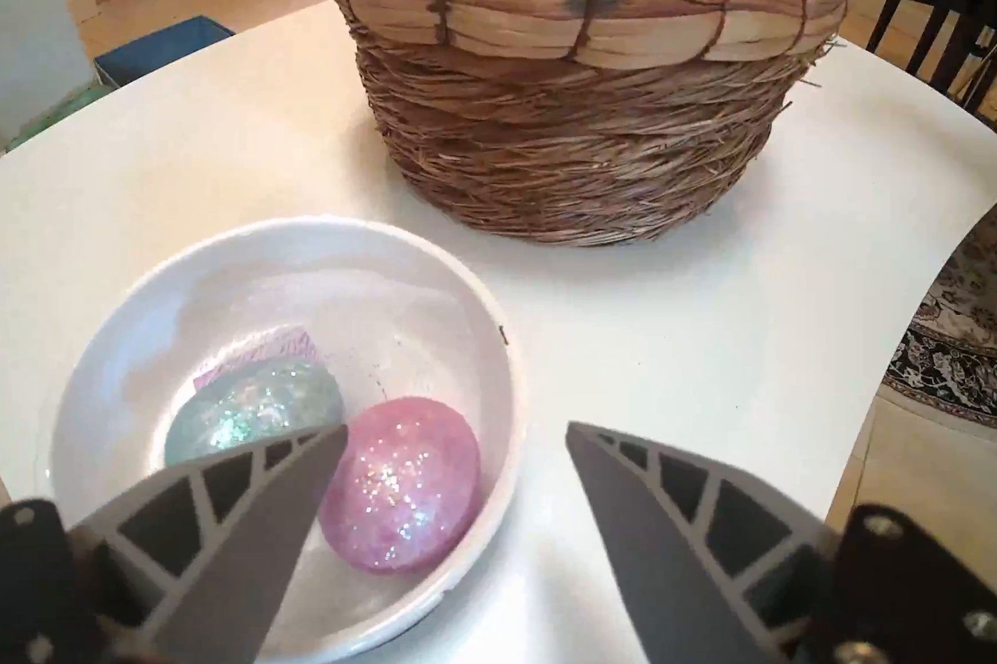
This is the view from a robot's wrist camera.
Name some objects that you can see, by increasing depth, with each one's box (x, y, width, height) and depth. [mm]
- pink glitter egg: [318, 397, 163, 176]; 128 mm
- light green glitter egg: [165, 357, 179, 109]; 146 mm

